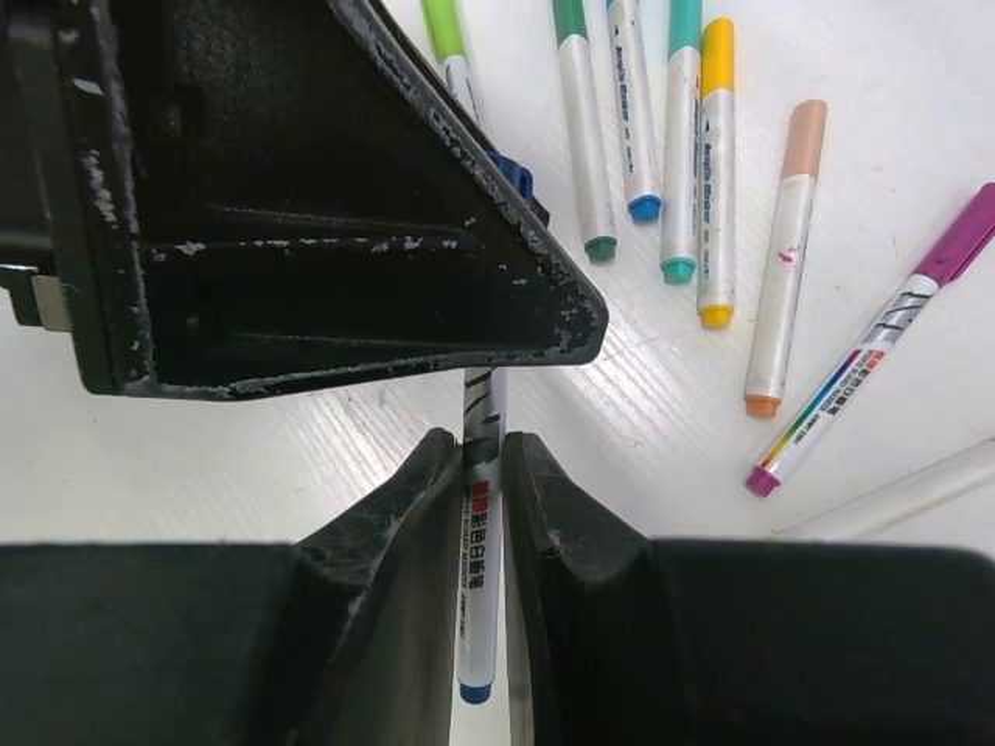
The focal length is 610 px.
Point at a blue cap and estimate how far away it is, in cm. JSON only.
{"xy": [474, 695], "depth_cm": 16.1}
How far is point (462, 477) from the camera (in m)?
0.14
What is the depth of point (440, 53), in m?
0.26
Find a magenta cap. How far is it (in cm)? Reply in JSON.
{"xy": [762, 482], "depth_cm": 22.2}
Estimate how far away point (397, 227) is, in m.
0.10
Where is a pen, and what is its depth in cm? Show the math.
Pixel: (799, 171)
Opposite edges: (760, 415), (811, 101)
Apparent span = √((811 - 760)² + (415 - 101)²) = 318 px
True span ≈ 12.3 cm
Distance from the camera = focal length × true span / apparent span = 610 × 12.3 / 318 = 23.6 cm
